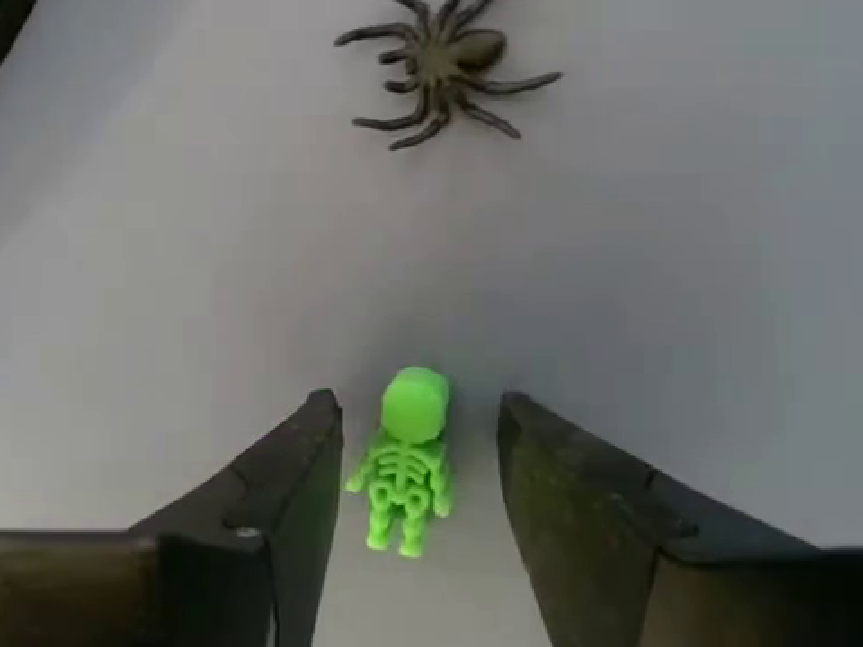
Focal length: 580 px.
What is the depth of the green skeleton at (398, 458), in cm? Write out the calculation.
Physical size ≈ 1.5 cm
Endpoints: (371, 447), (449, 479)
Size in pixels = √((449 - 371)² + (479 - 447)²) = 84 px
Depth = focal length · physical size / size in pixels = 580 · 1.5 / 84 = 10.4 cm
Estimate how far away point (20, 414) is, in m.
0.13
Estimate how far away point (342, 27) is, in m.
0.09
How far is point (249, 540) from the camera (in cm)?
5.8
